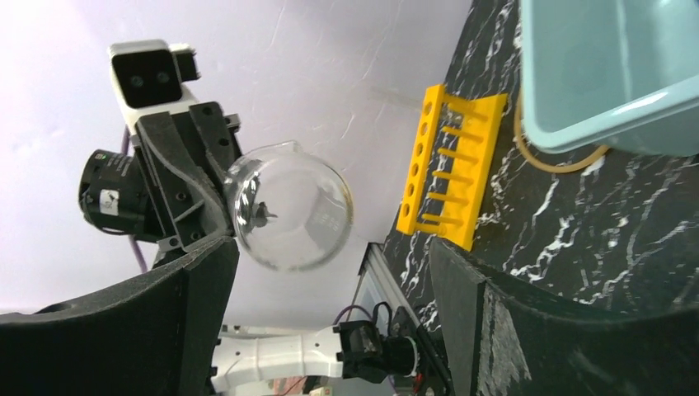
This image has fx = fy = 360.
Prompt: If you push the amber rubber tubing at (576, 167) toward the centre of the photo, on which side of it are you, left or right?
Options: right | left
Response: right

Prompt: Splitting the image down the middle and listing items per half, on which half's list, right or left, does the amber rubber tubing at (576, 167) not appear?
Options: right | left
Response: left

